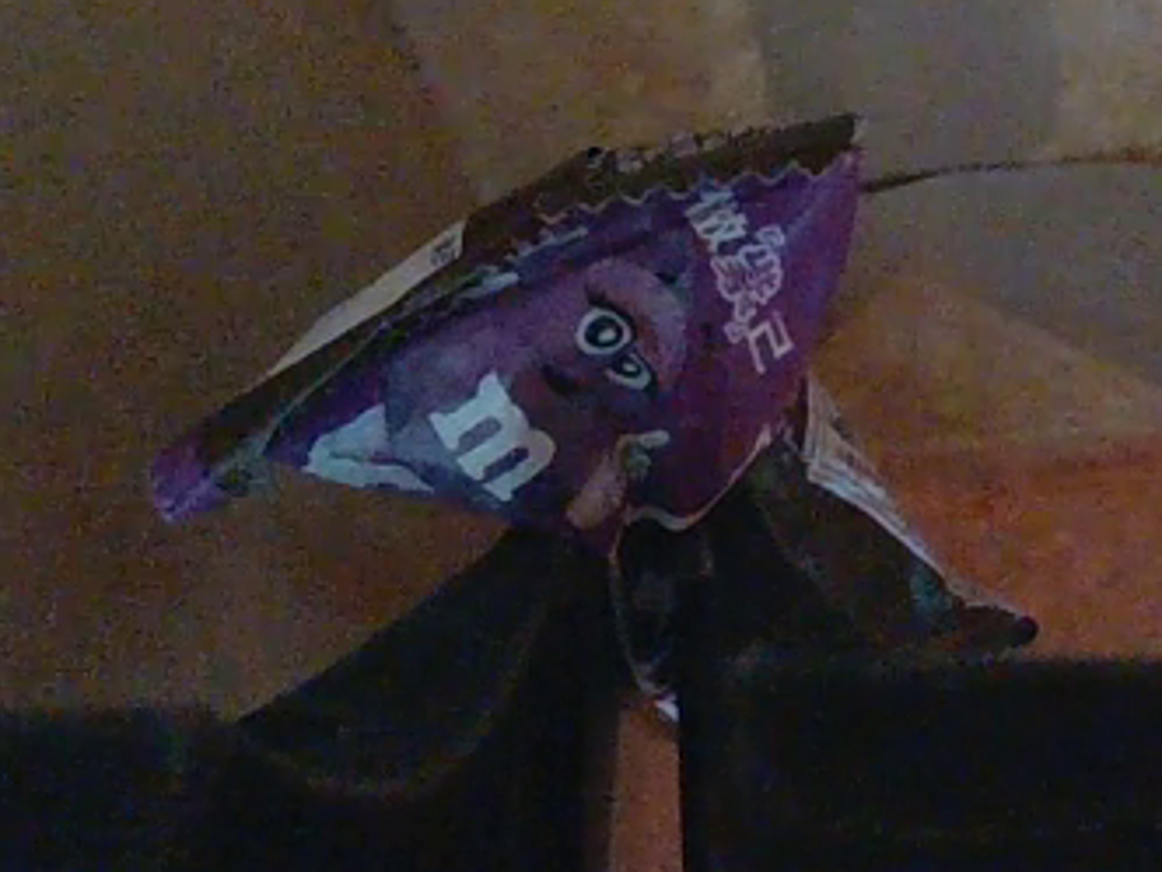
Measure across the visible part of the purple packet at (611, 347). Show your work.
Actual size ≈ 5.1 cm
Edge pixels: (235, 400), (825, 318)
Size in pixels = √((825 - 235)² + (400 - 318)²) = 596 px
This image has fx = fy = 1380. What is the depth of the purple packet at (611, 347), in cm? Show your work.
Depth = focal length × actual size / size in pixels = 1380 × 5.1 / 596 = 11.8 cm
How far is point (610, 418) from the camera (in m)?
0.12
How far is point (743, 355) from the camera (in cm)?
11.6
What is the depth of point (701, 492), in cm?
11.8
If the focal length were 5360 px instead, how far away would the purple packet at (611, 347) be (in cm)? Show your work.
Depth = focal length × actual size / size in pixels = 5360 × 5.1 / 596 = 45.9 cm
